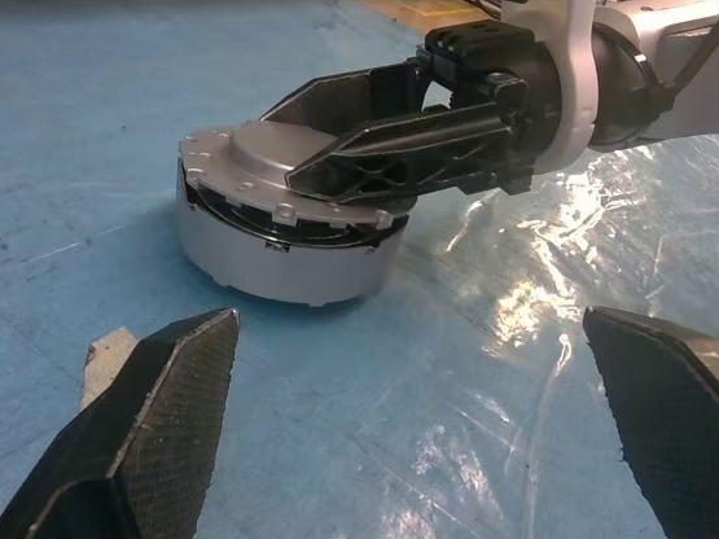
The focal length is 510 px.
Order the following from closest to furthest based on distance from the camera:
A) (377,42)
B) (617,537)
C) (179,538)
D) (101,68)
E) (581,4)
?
(179,538) < (617,537) < (581,4) < (101,68) < (377,42)

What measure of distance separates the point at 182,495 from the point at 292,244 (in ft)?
0.349

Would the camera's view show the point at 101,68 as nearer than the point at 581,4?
No

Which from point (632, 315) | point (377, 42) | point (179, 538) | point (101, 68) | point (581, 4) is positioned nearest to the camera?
point (179, 538)

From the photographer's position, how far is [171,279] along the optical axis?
194 mm

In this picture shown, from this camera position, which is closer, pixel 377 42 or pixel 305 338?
pixel 305 338

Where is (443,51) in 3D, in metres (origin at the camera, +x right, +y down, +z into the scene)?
(0.032, -0.082, 0.194)

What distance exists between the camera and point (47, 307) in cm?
17.0

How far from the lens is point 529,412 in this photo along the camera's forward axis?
0.608 feet

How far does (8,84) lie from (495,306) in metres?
0.284

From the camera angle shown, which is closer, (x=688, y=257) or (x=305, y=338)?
(x=305, y=338)

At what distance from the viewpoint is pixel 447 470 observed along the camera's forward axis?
0.157m

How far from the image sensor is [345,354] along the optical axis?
18.6 centimetres

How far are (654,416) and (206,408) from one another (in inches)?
2.82

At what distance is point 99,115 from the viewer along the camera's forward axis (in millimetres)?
277

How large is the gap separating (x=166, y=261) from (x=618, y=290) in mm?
232

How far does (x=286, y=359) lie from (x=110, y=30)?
33.5 cm

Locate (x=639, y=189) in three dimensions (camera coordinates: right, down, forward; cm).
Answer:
(23.0, -6.5, 42.0)

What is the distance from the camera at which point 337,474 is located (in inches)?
5.82

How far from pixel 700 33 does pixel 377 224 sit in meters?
0.144

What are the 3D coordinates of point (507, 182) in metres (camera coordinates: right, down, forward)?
(0.055, -0.033, 0.192)

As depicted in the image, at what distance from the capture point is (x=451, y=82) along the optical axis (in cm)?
19.7

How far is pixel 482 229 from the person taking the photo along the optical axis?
0.953 ft
